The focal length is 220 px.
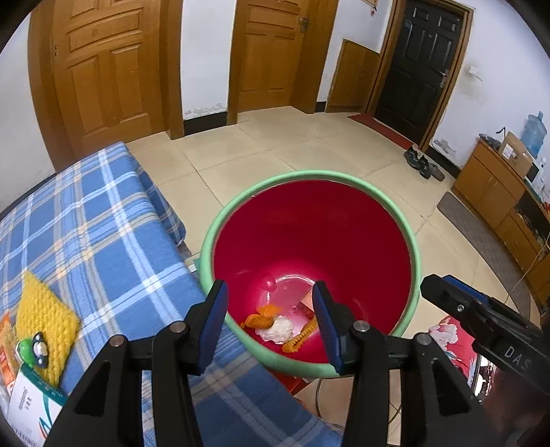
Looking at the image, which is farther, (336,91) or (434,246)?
(336,91)

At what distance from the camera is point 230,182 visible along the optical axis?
43.65 inches

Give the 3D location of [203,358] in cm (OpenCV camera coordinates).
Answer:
(-2.7, 5.0, 6.7)

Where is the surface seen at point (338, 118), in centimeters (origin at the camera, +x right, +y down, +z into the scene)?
(67.4, -112.6, 205.8)

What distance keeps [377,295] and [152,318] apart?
0.913 ft

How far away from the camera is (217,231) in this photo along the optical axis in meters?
0.223

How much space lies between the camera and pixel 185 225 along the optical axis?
34.88 inches

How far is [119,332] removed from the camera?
4.39 inches

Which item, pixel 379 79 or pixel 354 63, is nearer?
pixel 354 63

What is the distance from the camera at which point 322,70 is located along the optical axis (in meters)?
1.642

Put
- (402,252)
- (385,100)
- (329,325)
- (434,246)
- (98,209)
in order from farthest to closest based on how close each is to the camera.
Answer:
(385,100), (434,246), (402,252), (98,209), (329,325)

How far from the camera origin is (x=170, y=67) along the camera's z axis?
0.957 meters

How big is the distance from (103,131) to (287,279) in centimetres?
159.8

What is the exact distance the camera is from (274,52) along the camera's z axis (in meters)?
1.489

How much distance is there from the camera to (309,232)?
14.16 inches

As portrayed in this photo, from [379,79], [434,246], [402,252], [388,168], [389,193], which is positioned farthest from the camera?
[379,79]

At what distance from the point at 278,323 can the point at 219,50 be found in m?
1.539

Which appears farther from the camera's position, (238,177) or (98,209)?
(238,177)

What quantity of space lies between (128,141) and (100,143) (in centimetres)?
23.1

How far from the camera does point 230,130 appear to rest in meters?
1.502

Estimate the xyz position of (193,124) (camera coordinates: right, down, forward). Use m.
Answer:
(-0.582, -0.710, 1.367)

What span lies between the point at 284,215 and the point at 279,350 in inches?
8.69

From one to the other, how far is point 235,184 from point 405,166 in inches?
57.28
